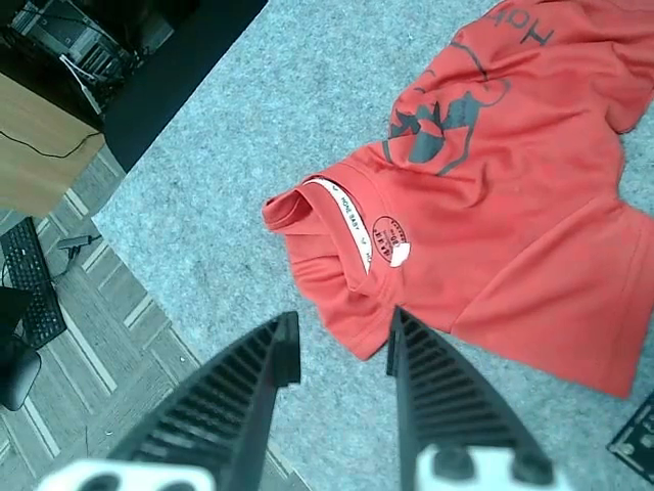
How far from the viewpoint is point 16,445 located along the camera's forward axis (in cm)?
125.5

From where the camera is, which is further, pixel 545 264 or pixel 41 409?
pixel 41 409

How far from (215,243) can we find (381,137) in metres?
0.159

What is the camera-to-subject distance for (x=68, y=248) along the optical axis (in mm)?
1329

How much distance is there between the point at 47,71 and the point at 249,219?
122.6 centimetres

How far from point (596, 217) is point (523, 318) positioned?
0.076 metres

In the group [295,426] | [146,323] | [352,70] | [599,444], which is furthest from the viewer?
[146,323]

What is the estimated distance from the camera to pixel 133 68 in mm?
1337

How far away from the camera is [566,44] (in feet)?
0.955

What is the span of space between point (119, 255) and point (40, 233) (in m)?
1.184

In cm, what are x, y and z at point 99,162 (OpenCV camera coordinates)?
(-66.6, -24.9, 136.7)

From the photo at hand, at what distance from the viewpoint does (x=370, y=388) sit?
316 mm

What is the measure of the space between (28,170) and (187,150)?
1.099m

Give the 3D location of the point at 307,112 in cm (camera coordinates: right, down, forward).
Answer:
(-1.5, -11.0, 37.7)

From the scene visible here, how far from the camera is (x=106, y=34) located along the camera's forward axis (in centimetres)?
125.6

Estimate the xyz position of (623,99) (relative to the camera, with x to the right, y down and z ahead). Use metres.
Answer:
(0.184, -0.090, 0.284)

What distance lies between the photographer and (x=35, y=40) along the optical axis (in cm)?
120.9

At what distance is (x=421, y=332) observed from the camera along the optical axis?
4.80 inches

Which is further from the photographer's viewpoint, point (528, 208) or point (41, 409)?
point (41, 409)

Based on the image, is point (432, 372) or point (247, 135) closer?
point (432, 372)

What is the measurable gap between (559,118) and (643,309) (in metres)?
0.124

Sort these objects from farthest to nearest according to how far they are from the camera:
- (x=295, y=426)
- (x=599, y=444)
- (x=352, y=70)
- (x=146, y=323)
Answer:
(x=146, y=323) → (x=352, y=70) → (x=295, y=426) → (x=599, y=444)

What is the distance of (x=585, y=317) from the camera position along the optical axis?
0.280 metres
